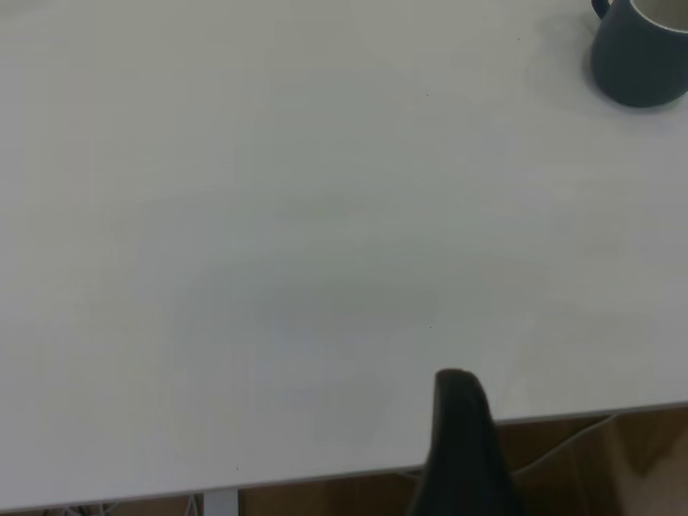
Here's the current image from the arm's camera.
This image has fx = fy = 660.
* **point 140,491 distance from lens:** 436 millimetres
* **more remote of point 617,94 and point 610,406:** Point 617,94
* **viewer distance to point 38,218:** 525 millimetres
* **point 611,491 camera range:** 1218 millimetres
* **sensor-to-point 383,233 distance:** 517 millimetres
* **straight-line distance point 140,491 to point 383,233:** 252 millimetres
